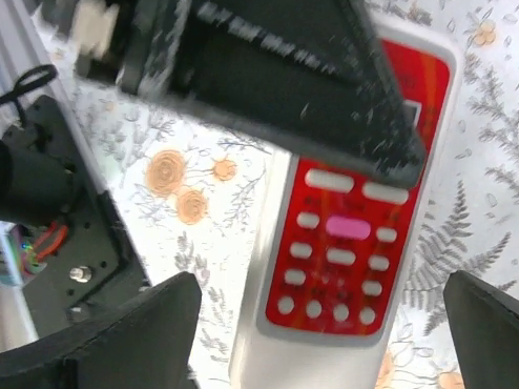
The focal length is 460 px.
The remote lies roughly 0.02 m from the fingertips.
